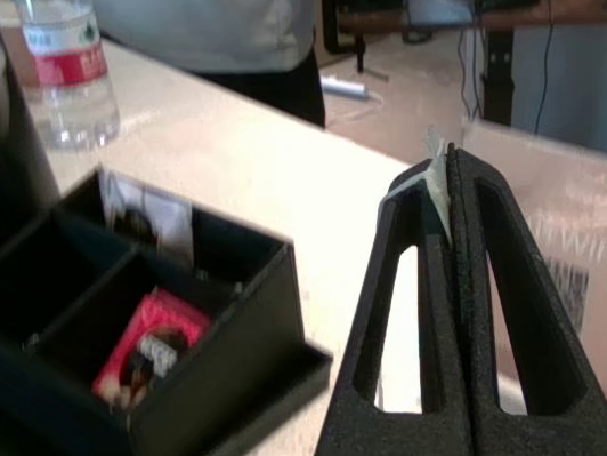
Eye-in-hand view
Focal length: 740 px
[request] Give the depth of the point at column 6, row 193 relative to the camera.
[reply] 460 mm
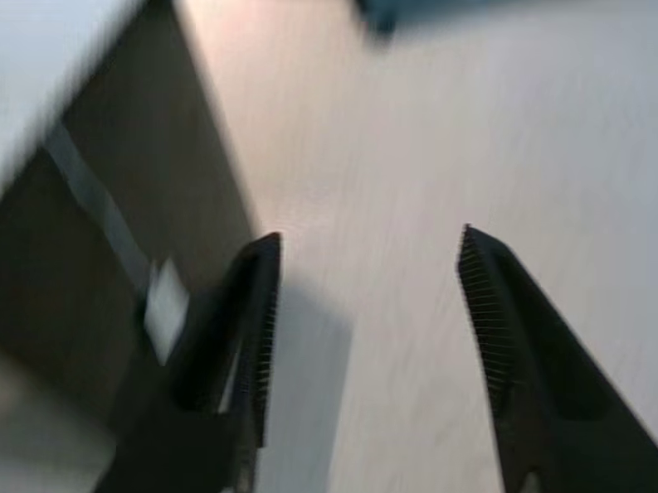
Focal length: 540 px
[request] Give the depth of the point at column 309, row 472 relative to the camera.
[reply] 218 mm
